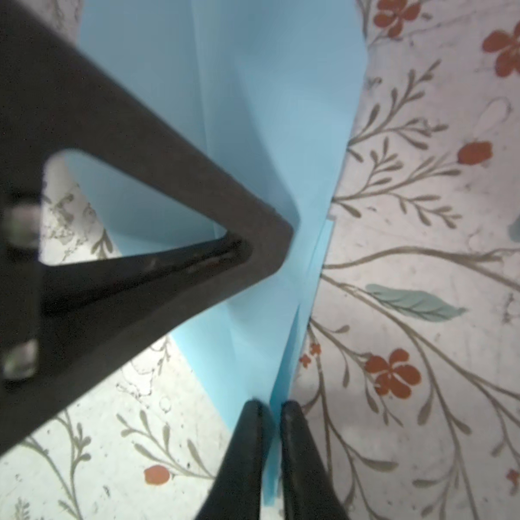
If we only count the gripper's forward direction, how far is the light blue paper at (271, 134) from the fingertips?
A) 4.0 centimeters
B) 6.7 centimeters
A
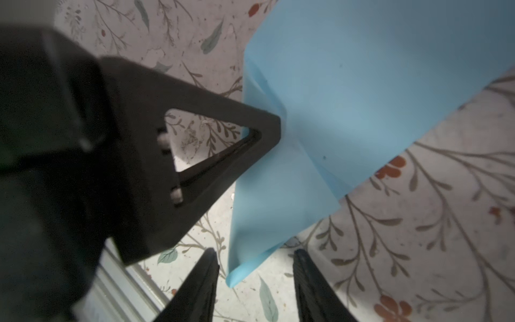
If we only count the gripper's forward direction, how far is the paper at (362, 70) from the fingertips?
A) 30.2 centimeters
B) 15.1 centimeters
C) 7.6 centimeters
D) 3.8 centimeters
D
